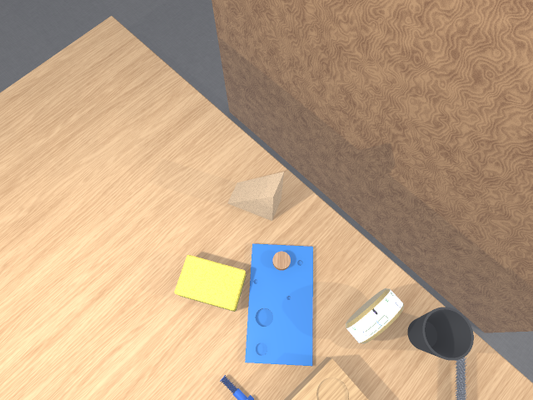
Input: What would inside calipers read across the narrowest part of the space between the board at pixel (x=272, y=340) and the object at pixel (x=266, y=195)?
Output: 4.2 centimeters
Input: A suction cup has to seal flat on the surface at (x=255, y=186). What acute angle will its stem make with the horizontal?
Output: 35°
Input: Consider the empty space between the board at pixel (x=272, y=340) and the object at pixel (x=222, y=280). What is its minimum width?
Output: 0.7 centimeters
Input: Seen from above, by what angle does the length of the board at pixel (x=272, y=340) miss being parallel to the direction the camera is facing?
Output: 3°
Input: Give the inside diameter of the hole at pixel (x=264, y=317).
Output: 2.7 centimeters
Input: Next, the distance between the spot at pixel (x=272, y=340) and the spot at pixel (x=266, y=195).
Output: 21.7 centimeters
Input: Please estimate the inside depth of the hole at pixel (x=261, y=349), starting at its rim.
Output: 0.5 centimeters
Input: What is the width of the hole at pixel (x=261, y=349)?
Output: 1.8 centimeters
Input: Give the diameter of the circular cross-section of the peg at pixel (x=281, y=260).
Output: 2.8 centimeters
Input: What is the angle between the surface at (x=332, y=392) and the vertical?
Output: 90°
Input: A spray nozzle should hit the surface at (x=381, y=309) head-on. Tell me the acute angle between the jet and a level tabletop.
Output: 87°
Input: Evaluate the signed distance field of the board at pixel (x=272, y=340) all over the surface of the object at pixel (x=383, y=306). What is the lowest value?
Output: 5.0 centimeters
